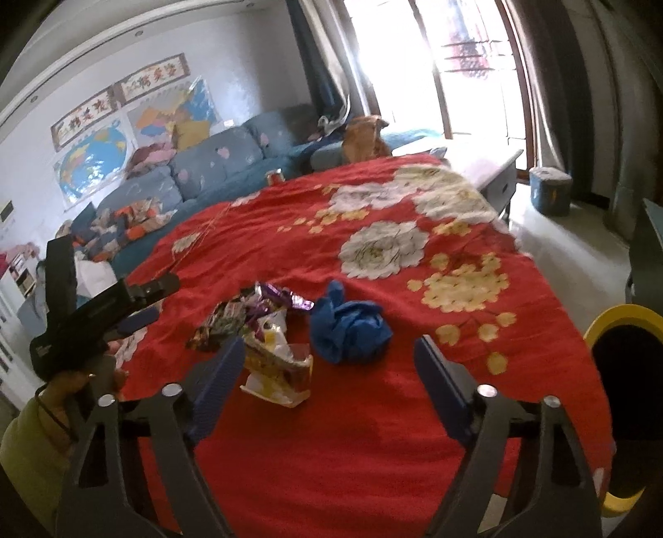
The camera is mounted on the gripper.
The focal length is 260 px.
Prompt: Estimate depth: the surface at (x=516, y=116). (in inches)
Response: Around 52.6in.

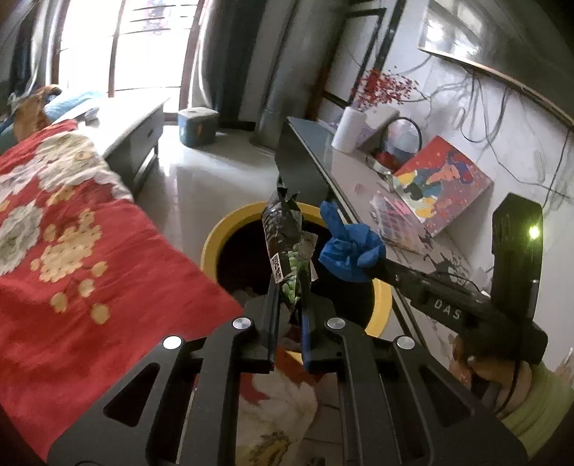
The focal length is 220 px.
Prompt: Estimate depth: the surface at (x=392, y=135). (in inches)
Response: Around 34.8in.

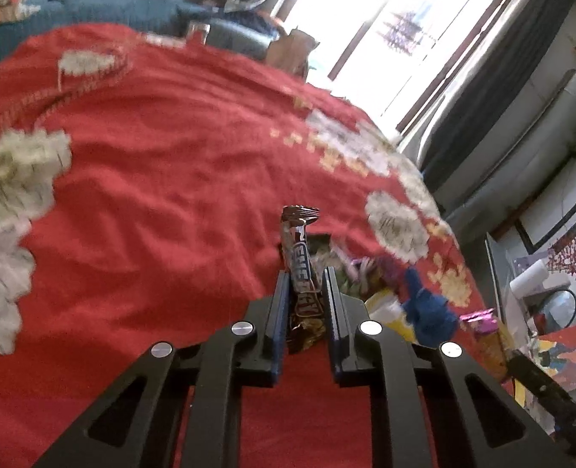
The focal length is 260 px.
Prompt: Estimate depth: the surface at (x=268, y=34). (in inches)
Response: Around 62.0in.

